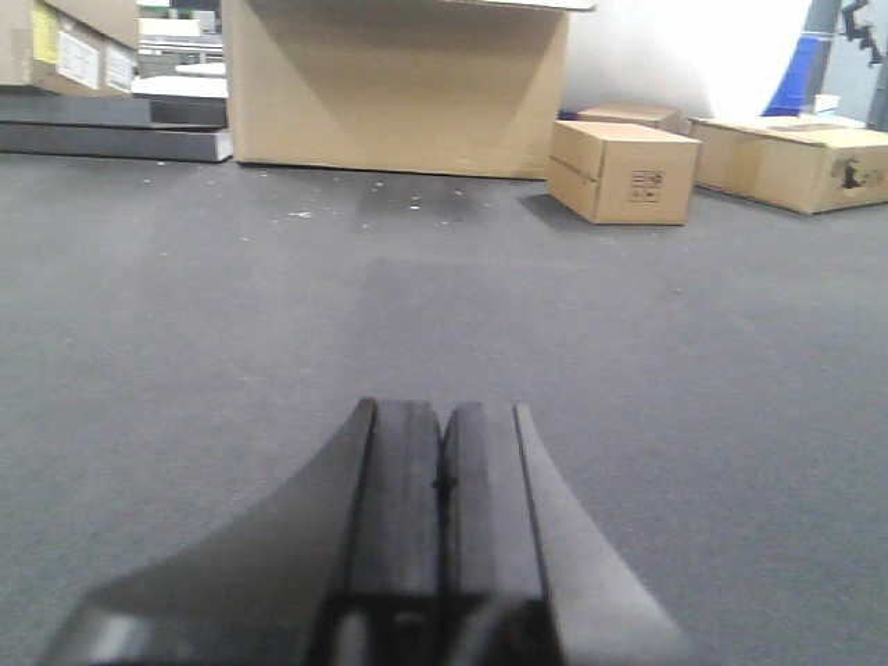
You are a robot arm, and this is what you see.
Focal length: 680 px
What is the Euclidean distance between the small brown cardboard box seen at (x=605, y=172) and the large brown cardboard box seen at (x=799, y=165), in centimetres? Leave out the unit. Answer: 29.7
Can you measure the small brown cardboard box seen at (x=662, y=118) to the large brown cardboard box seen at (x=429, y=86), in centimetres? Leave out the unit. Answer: 32.9
